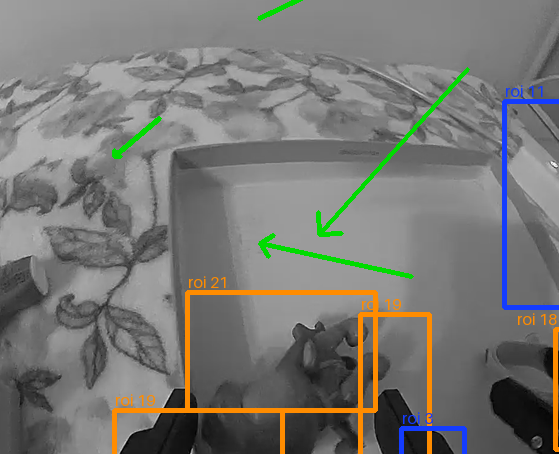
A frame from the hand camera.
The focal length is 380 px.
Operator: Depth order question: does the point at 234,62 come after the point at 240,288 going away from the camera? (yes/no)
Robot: yes
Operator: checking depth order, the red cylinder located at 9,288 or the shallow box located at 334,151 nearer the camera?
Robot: the red cylinder
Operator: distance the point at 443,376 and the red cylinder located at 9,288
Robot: 23cm
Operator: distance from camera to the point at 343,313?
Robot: 18cm
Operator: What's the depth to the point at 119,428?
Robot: 13cm
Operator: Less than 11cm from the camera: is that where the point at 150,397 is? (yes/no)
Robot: no
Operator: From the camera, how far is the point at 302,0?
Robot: 34cm
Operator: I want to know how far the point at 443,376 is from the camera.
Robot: 16cm
